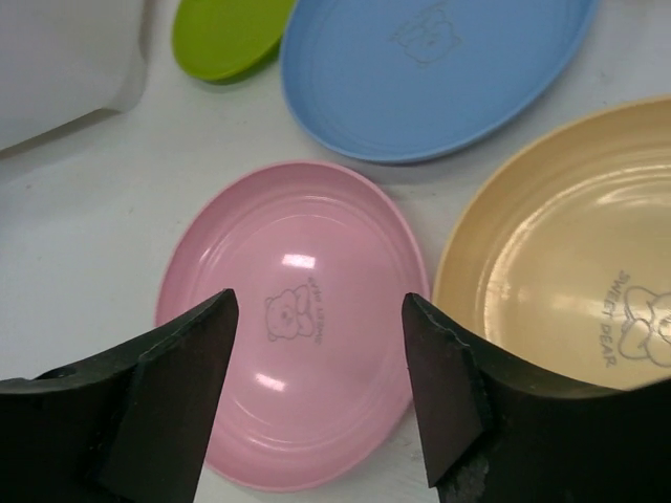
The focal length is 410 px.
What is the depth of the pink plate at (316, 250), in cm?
26.0
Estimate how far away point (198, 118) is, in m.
0.361
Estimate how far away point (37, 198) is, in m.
0.461
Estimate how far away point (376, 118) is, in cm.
27.4
